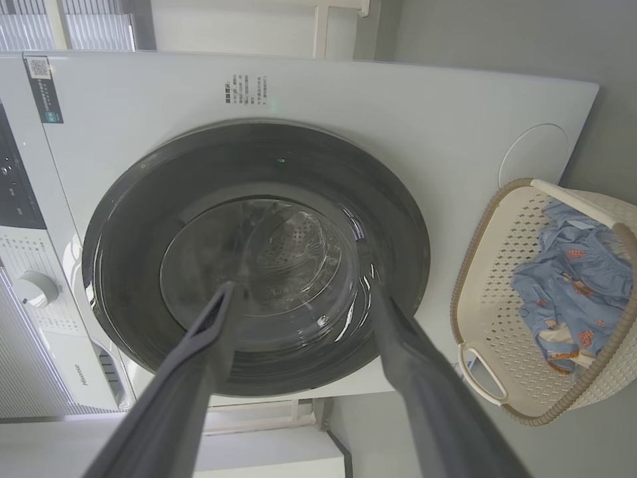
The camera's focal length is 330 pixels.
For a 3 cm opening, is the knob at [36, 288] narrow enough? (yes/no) No.
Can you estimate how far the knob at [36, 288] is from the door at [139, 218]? 20.0 cm.
